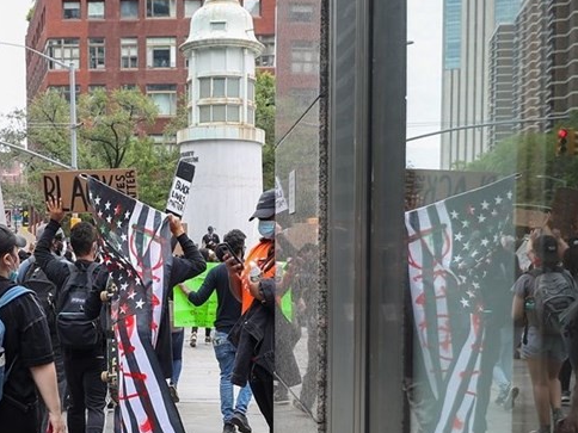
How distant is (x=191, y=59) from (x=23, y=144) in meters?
30.1

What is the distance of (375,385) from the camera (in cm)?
315

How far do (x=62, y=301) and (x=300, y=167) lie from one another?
131 inches

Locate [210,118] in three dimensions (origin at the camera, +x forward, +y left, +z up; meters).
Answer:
(20.59, 1.75, 2.17)

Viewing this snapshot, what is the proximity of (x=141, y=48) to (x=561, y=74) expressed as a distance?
76.8 meters

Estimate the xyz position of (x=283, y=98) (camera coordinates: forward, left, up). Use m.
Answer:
(4.69, 0.03, 0.59)

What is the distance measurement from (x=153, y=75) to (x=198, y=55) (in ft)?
184

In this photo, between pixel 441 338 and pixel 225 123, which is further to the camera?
pixel 225 123

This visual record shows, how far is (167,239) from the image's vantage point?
6149 millimetres

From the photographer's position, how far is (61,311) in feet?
22.0

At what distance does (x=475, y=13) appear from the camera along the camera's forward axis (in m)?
2.40

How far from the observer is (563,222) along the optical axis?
208 cm

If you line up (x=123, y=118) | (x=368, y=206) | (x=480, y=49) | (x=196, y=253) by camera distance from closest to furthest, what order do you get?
1. (x=480, y=49)
2. (x=368, y=206)
3. (x=196, y=253)
4. (x=123, y=118)

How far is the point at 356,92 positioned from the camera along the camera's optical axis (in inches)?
128

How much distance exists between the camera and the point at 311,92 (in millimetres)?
3766

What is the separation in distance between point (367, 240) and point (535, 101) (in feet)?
3.91

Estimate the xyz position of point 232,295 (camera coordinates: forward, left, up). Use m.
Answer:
(8.72, 0.54, -0.75)

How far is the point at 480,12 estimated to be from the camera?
2.37 meters

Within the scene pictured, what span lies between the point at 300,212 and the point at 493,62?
181 centimetres

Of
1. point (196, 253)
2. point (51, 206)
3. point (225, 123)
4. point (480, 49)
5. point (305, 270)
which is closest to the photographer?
point (480, 49)

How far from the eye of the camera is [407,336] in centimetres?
293

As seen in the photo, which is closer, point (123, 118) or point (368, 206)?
point (368, 206)
